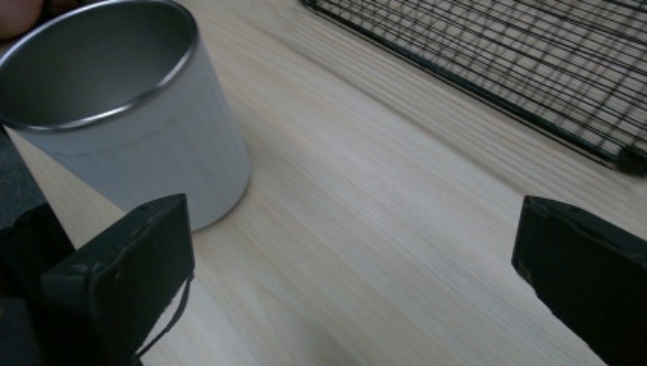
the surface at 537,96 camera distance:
24 centimeters.
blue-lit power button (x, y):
No blue-lit power button visible.
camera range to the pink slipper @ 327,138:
Not in view.
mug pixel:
121,107
